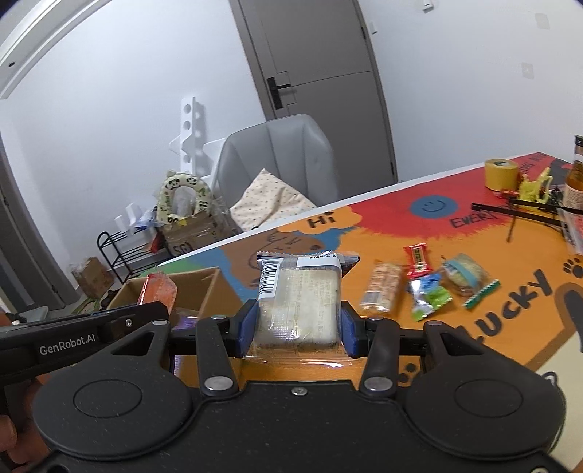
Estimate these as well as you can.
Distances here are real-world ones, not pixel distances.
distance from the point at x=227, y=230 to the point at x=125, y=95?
1.3 m
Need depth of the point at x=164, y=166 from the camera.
1.8 m
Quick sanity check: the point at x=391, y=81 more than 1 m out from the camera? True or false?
true
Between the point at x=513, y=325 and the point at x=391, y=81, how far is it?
1.7 m
